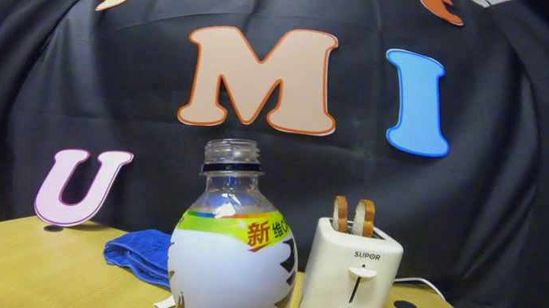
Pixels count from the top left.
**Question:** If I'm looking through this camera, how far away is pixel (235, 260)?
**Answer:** 0.089 m.

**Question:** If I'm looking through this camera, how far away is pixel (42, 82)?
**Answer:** 0.643 m.

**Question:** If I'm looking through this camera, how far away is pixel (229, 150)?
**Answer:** 0.113 m.

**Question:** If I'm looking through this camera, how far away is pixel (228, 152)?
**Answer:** 0.113 m.

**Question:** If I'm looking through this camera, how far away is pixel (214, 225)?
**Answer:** 0.095 m.

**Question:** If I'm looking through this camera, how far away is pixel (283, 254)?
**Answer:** 0.101 m.

